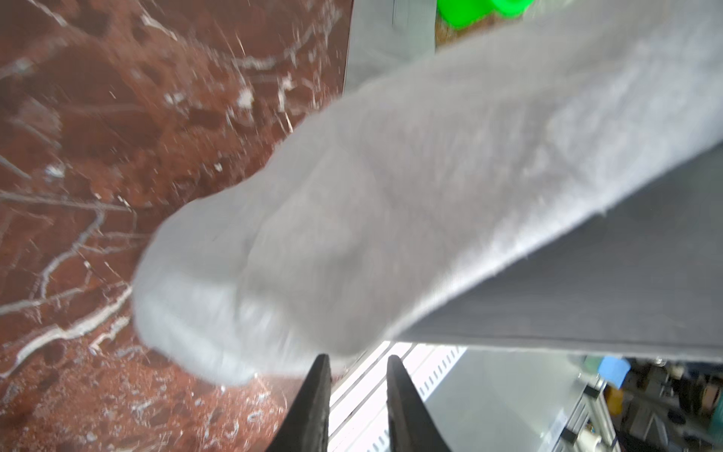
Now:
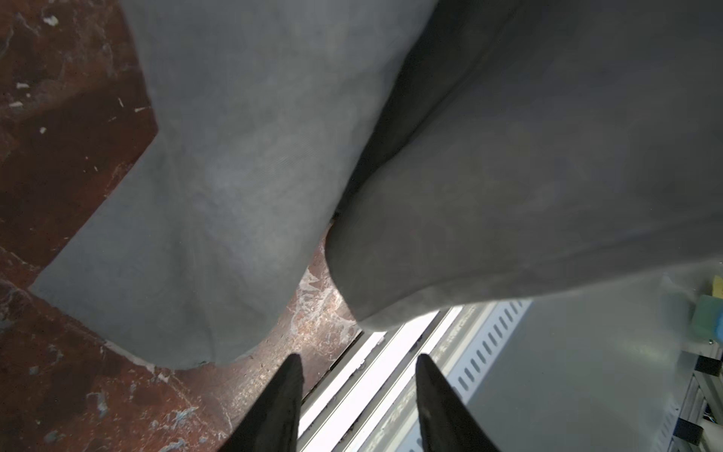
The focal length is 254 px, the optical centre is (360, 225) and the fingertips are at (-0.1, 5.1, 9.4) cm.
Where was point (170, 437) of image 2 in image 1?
[255, 408]
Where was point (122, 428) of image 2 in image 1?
[232, 401]
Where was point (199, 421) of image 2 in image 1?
[270, 400]
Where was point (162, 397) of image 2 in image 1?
[253, 386]
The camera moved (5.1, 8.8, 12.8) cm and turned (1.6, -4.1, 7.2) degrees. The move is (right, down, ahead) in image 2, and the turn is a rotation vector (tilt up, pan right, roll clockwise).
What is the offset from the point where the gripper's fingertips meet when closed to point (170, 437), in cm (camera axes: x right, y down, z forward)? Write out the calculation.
Same point in image 1: (255, 408)
Lens distortion: small
With the camera's turn undone = (255, 408) rotated by (-1.6, 4.1, -7.2) degrees = (298, 425)
Parallax in x = 298 - 170 = 128 px
Pixels from centre = 298 - 360 = -62 px
Depth = (focal length * move right - pixels from centre * move ahead) / parallax = (254 * 5.1 - (-62) * 12.8) / 128 = (1295.4 - (-793.6)) / 128 = 2089 / 128 = 16.3 cm
Right of the camera ≈ -12.2 cm
Down from the camera ≈ 12.8 cm
Offset = (right, down, depth) - fingertips = (-12.2, 12.8, 16.3) - (-0.1, 5.1, 9.4) = (-12.1, 7.7, 6.9) cm
If I closed now, would that point be between the fingertips? no
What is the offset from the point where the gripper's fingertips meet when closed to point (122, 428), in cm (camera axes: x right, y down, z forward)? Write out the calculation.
Same point in image 1: (232, 401)
Lens distortion: small
With the camera's turn undone = (232, 401) rotated by (-1.6, 4.1, -7.2) degrees = (275, 420)
Parallax in x = 275 - 122 = 153 px
Pixels from centre = 275 - 360 = -85 px
Depth = (focal length * move right - pixels from centre * move ahead) / parallax = (254 * 5.1 - (-85) * 12.8) / 153 = (1295.4 - (-1088)) / 153 = 2383.4 / 153 = 15.6 cm
Right of the camera ≈ -14.6 cm
Down from the camera ≈ 11.7 cm
Offset = (right, down, depth) - fingertips = (-14.6, 11.7, 15.6) - (-0.1, 5.1, 9.4) = (-14.5, 6.6, 6.2) cm
If I closed now, would that point be between the fingertips? no
